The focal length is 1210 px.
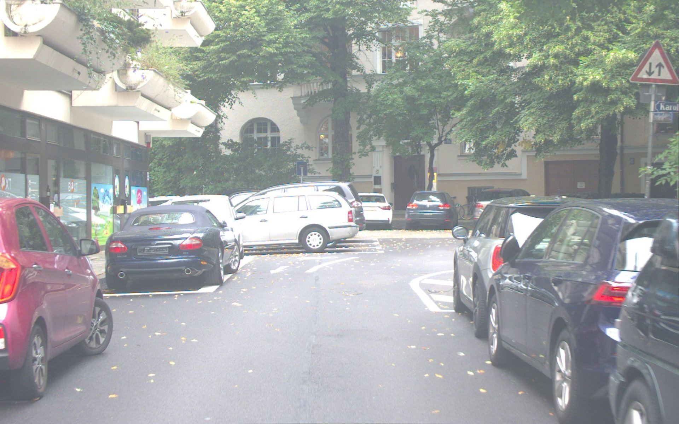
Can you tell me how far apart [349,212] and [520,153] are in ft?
51.8

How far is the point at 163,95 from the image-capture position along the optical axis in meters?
26.6

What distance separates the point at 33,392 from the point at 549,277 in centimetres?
374

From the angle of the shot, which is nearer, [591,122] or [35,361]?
[35,361]

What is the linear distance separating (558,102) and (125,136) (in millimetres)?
16451

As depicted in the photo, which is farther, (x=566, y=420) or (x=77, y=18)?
(x=77, y=18)

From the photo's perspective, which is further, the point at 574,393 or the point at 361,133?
the point at 361,133

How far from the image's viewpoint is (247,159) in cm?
5151

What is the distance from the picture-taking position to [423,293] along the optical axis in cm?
1715

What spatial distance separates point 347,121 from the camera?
50.4 metres

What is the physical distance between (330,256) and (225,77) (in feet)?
64.7

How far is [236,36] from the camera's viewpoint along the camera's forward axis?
43.1 metres

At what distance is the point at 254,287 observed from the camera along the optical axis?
1854cm

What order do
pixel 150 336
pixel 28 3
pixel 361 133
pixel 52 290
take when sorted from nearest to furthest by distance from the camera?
pixel 52 290 → pixel 150 336 → pixel 28 3 → pixel 361 133

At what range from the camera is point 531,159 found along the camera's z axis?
174 feet

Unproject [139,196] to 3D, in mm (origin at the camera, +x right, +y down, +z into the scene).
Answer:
(-5354, -311, 32875)

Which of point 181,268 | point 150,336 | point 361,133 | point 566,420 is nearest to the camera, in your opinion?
point 566,420

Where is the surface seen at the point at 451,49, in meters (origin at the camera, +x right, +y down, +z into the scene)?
(4.28, -5.88, 45.42)

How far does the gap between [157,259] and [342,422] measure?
35.1 feet

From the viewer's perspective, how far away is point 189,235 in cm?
1822

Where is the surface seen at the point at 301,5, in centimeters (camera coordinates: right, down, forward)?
(-137, -763, 4592)

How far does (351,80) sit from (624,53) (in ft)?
42.0

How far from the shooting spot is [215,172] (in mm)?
52497
